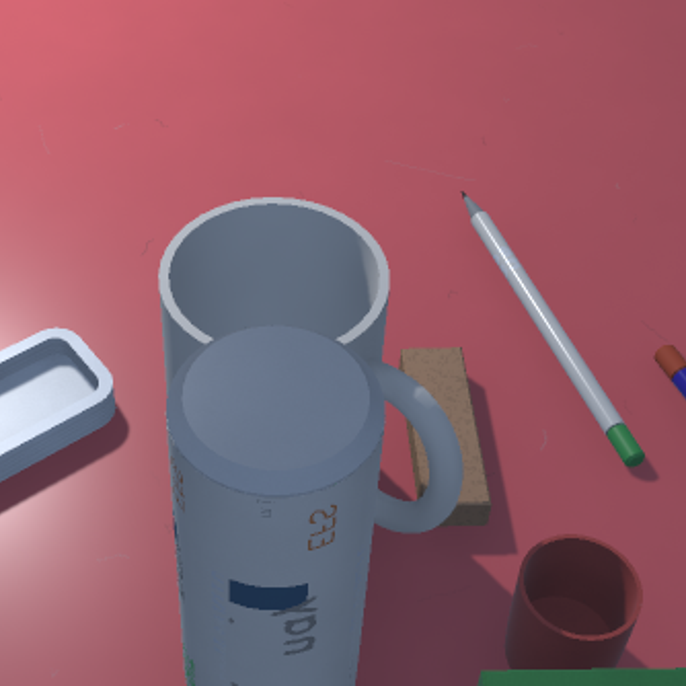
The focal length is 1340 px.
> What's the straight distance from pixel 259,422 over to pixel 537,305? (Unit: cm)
23.0
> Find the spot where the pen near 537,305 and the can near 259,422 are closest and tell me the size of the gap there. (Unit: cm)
12.0
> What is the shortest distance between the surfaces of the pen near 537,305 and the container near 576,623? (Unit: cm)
6.2
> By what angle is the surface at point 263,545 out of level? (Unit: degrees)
90
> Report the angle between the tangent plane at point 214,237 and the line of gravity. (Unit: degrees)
0
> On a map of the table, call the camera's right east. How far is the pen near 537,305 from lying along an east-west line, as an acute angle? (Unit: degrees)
70
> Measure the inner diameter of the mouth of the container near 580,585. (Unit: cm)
3.3
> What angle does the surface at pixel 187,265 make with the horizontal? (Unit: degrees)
90
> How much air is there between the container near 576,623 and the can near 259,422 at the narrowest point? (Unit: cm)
4.6
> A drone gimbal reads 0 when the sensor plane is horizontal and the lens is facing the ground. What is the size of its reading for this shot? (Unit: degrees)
42
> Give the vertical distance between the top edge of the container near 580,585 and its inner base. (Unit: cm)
3.2
